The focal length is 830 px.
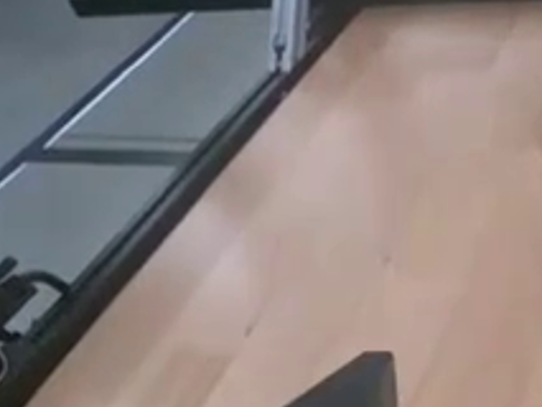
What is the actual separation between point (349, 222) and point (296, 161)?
0.279ft

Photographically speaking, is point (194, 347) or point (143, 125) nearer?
point (194, 347)

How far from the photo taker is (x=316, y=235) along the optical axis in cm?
46.3

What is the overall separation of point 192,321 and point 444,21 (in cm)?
33.3

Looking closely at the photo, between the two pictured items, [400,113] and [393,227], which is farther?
[400,113]

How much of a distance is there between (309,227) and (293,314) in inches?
2.80

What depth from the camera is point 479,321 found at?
0.367 metres

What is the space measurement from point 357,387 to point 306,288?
13.25 inches

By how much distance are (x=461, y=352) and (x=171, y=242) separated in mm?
207

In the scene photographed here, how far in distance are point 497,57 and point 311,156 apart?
153mm

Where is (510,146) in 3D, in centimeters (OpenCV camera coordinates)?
(13.9, -3.5, 47.4)

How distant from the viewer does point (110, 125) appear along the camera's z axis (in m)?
2.770

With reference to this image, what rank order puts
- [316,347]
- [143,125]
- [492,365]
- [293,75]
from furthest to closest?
[143,125], [293,75], [316,347], [492,365]

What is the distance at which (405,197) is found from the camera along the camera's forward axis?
46.6 centimetres

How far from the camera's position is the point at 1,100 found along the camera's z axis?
3.182 metres

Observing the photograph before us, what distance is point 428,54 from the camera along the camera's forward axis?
1.980 feet

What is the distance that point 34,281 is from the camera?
0.463 meters

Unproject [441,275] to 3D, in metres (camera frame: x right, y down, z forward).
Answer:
(0.083, 0.035, 0.401)

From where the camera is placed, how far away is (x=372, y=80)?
1.954ft

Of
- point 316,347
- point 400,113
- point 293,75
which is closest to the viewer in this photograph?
point 316,347

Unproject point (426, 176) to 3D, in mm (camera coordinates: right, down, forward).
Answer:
(89, -16, 476)

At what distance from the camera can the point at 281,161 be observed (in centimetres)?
54.1
